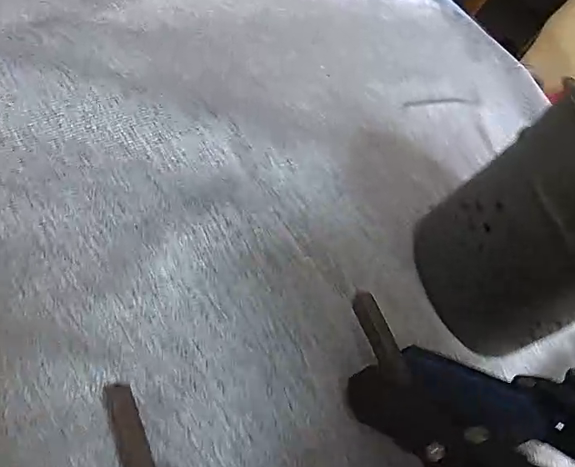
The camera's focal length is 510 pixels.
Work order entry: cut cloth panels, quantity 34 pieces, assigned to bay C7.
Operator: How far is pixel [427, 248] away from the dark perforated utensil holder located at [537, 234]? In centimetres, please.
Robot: 5.5
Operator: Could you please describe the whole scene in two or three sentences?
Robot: A pale grey, textured surface that looks like cloth stretches across most of the image. A dark grey cylindrical object with small holes or spots is partly visible at the right edge, near a dark object at the lower right. Two narrow finger tips poke in from the bottom, and the top right corner shows a little of the darker background.
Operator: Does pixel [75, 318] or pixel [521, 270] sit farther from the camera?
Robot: pixel [521, 270]
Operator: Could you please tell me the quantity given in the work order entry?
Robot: 34 pieces
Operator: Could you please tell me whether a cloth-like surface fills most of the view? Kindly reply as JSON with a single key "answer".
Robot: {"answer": "yes"}
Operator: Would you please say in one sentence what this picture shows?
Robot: A close view of a greyish fabric-like surface with a dark grey cylindrical object on the right and gripper fingers at the bottom.
